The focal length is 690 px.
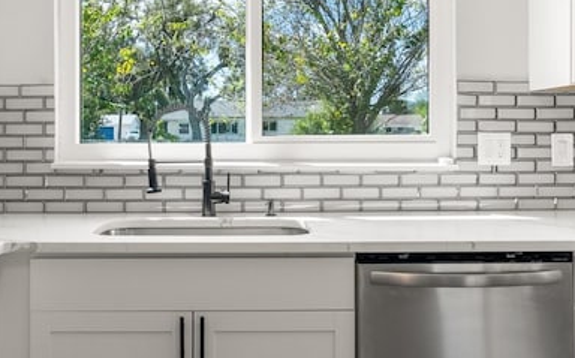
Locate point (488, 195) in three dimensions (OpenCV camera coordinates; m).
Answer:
(0.77, 0.06, 2.68)

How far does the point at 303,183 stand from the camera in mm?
2627

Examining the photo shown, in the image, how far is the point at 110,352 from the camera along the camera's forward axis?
1950 mm

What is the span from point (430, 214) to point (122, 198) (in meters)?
1.16

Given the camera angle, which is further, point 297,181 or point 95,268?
point 297,181

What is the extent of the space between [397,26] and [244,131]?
730 millimetres

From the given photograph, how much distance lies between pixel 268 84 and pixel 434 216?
2.65ft

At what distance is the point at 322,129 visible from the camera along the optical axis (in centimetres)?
271

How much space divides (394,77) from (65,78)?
4.23 feet

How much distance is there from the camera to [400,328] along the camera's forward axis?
1.98 metres

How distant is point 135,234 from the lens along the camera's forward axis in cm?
249

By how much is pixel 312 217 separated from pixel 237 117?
52 centimetres

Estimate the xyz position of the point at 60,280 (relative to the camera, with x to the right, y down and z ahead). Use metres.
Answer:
(-0.65, 0.29, 1.94)

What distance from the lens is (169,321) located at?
1951 mm

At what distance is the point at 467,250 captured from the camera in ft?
6.52

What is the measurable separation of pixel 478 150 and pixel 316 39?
0.75m

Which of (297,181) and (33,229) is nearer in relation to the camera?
(33,229)

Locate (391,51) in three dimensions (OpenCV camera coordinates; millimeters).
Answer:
(410, -503, 2713)

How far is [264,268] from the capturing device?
1.96 m

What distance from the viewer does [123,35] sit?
2647 mm

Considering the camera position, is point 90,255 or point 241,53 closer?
point 90,255
